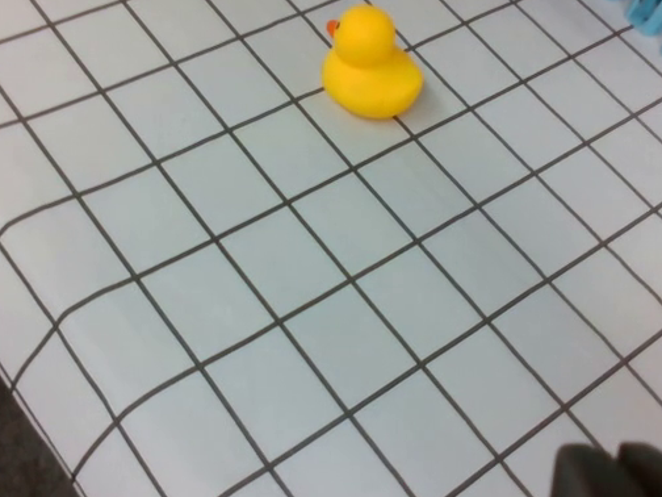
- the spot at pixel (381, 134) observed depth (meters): 0.394
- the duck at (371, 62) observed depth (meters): 0.382
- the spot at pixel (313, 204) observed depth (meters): 0.363
